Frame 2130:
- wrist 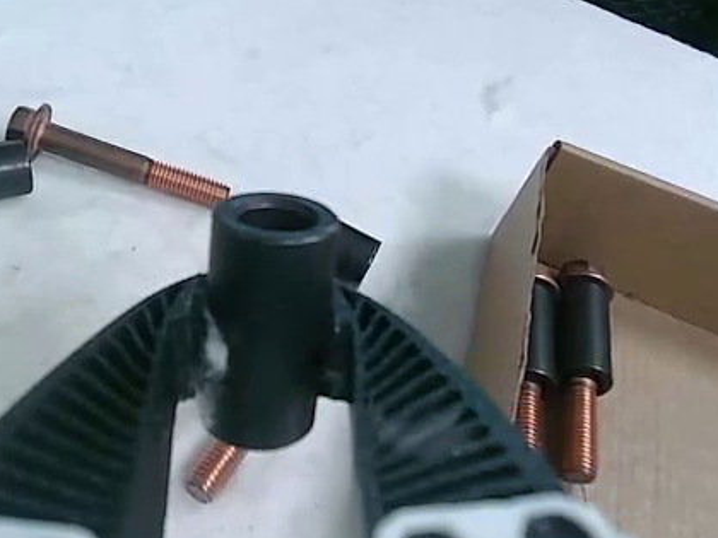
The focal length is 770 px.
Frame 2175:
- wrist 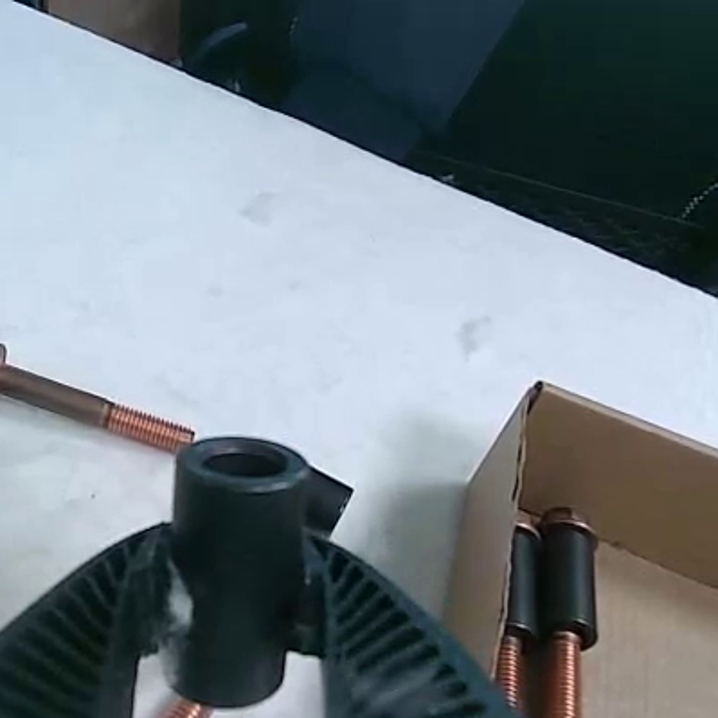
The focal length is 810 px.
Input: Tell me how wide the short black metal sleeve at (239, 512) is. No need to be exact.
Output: 2 cm
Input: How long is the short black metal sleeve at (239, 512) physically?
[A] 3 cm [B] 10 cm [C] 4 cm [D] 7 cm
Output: [C]
